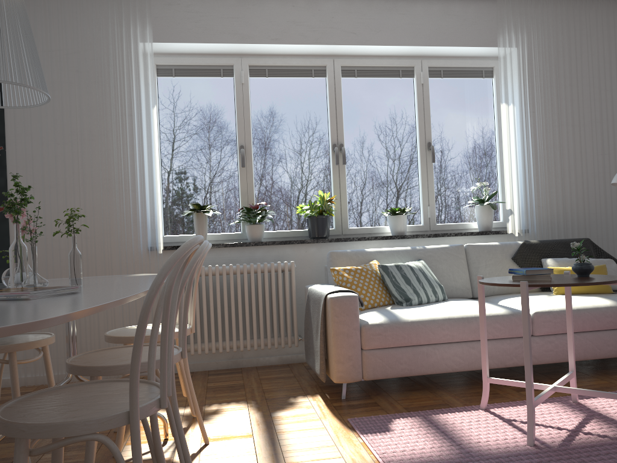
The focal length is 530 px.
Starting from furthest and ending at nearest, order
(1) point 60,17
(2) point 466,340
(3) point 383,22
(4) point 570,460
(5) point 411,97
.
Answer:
(5) point 411,97 > (3) point 383,22 > (1) point 60,17 > (2) point 466,340 > (4) point 570,460

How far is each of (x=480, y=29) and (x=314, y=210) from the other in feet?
6.70

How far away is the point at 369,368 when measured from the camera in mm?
3004

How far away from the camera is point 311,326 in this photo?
3476 mm

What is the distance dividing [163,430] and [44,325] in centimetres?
177

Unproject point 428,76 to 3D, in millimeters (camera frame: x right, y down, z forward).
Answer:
(1015, -1390, 4532)

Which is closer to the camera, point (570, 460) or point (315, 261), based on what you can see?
point (570, 460)

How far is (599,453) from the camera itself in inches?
82.7

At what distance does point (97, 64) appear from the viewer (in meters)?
3.81

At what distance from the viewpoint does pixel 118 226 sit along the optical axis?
12.5 feet

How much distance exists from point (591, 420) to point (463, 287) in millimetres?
1502

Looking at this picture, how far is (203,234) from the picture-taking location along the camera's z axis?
3.99m

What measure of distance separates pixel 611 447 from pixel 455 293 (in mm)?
1777

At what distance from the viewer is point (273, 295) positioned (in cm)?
384

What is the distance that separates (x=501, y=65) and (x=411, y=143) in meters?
0.94

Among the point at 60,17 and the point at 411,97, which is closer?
the point at 60,17

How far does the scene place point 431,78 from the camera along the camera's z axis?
4.58m

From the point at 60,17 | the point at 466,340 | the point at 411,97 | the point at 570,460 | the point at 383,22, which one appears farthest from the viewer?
the point at 411,97

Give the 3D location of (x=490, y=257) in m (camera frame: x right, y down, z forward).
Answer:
(1.35, 0.12, 3.96)

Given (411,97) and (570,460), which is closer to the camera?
(570,460)

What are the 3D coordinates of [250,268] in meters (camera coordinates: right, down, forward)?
(-0.42, 0.20, 3.83)

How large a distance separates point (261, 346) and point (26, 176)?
203 centimetres

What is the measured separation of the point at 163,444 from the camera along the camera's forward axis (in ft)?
8.07
